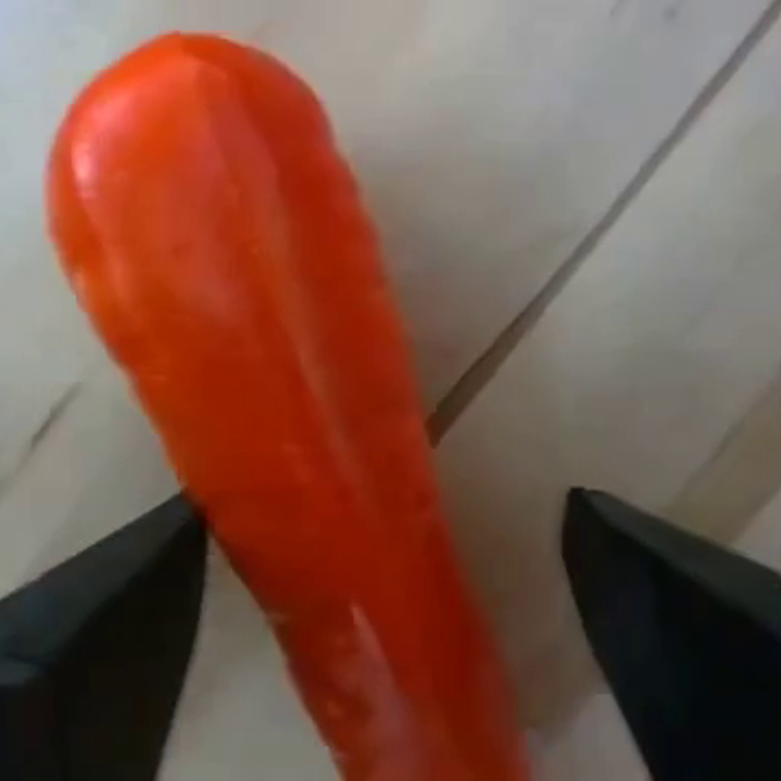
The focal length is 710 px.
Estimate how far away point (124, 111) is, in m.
0.074
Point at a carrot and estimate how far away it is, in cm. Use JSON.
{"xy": [215, 237], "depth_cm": 7.5}
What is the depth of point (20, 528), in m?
0.125
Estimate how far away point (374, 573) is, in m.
0.085
